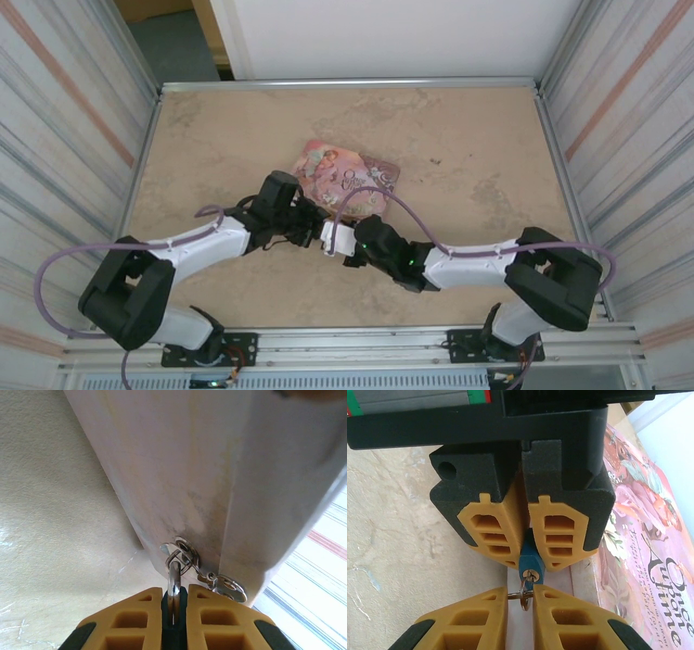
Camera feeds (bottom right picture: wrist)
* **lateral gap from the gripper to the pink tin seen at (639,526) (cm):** 9.5 right
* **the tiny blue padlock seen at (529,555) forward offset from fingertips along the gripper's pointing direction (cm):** 0.9
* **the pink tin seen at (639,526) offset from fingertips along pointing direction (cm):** 8.3
